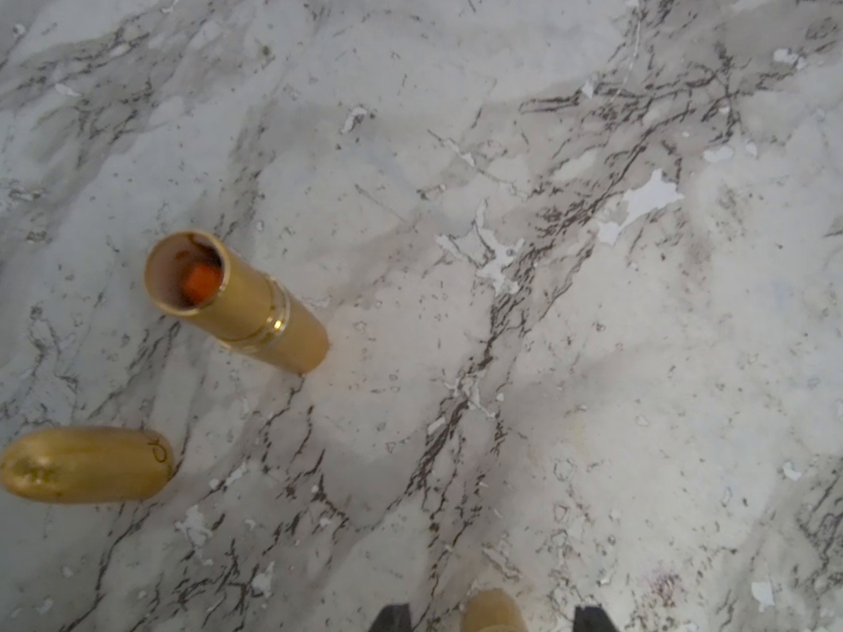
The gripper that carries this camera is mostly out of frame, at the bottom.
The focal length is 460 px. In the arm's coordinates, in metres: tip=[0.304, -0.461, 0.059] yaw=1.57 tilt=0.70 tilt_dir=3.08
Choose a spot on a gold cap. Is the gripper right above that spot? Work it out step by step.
Gold cap: pixel (87, 464)
Spot straight below the gripper: (480, 582)
Gap right in the picture ≈ -0.094 m
Gap up in the picture ≈ 0.032 m
Picture right, in the arm's axes = (cos(yaw), sin(yaw)) = (cos(1.57), sin(1.57)) = (0.001, 1.000)
Picture up, in the arm's axes = (-sin(yaw), cos(yaw)) = (-1.000, 0.001)
Move = gap right × picture right + gap up × picture up = -0.094 × (0.001, 1.000) + 0.032 × (-1.000, 0.001) = (-0.032, -0.094) m
Goal = tip + move = (0.304, -0.461) + (-0.032, -0.094) = (0.272, -0.555) m
Distance to move = √((-0.032)² + (-0.094)²) = 0.099 m
Lined up (within 0.02 m)? 0.099 ≥ 0.02, so no
